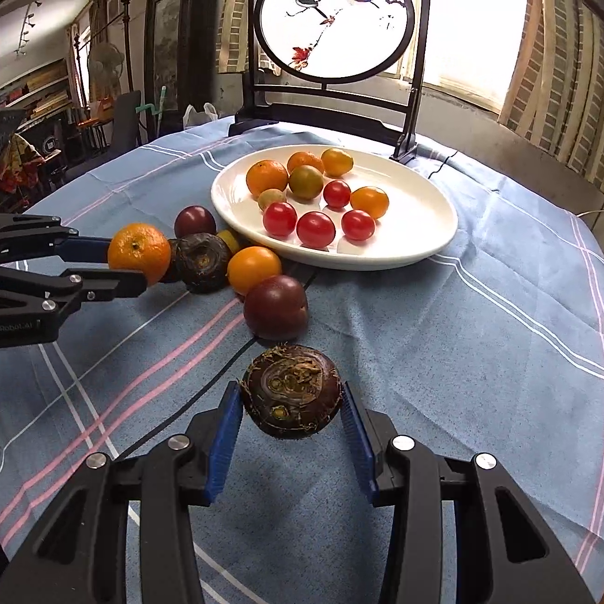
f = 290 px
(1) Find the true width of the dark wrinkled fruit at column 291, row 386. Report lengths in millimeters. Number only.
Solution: 41
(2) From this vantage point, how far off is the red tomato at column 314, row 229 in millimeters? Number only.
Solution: 219
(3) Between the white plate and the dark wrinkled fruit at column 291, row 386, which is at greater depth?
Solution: white plate
